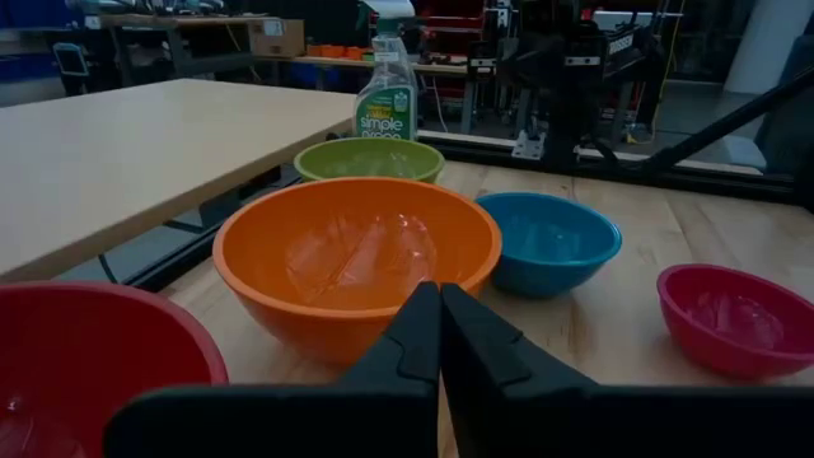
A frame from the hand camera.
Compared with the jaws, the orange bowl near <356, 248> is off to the left.
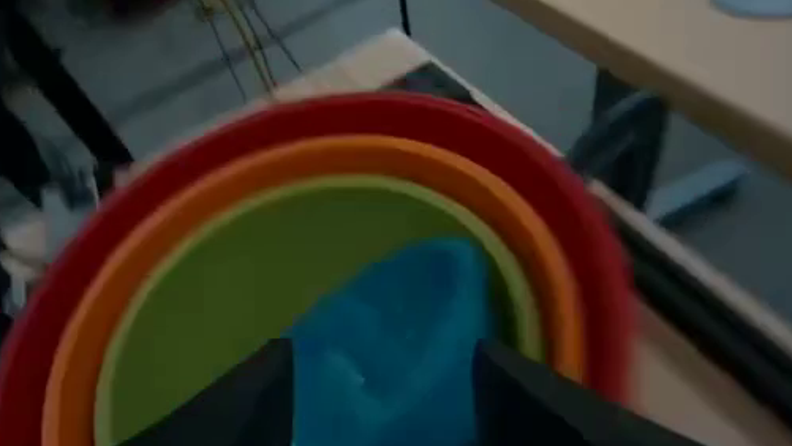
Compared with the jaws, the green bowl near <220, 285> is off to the left.
